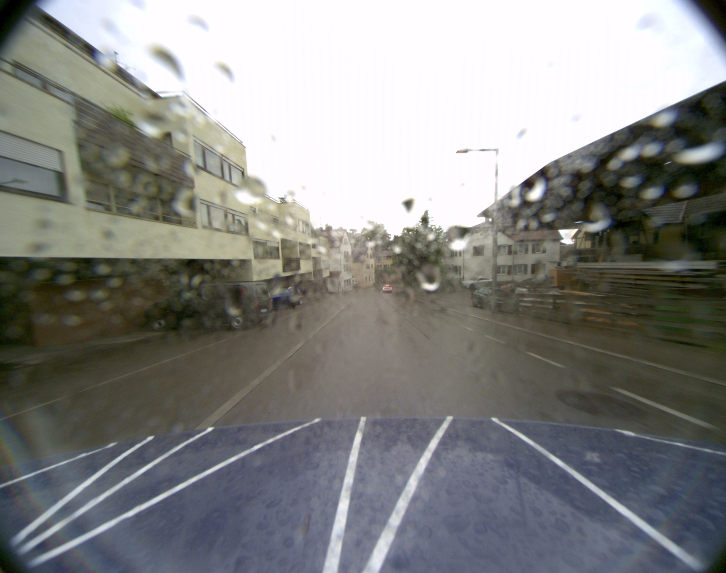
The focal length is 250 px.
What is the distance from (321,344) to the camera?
7.61 metres

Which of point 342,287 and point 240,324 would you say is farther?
point 342,287

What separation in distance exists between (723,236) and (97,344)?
117 feet

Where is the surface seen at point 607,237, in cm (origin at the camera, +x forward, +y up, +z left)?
(2390, 481, -2283)

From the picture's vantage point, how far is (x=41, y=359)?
6.64m

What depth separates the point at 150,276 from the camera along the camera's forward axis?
35.2 feet

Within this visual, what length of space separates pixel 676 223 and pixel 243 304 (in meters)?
31.5

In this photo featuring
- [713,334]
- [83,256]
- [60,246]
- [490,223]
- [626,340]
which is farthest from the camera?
[490,223]

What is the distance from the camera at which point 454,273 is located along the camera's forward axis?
3853cm

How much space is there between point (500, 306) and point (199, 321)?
44.0ft

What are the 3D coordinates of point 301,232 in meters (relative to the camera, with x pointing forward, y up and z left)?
(24.67, 5.49, 6.11)

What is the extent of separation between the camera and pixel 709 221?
18679 millimetres

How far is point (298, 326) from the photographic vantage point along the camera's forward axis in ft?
35.0

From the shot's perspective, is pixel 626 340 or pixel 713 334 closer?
pixel 713 334

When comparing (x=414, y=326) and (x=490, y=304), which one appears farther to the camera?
(x=490, y=304)

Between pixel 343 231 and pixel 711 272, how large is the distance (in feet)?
145

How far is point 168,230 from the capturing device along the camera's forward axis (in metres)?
9.45

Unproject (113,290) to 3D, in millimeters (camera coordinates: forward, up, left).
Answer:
(9162, -46, 9017)

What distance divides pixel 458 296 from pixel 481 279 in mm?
8682

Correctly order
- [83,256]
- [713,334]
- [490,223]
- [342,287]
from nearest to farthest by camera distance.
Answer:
[713,334], [83,256], [490,223], [342,287]

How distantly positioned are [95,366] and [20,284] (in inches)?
137

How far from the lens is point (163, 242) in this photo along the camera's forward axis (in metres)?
9.25

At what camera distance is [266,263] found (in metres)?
17.3
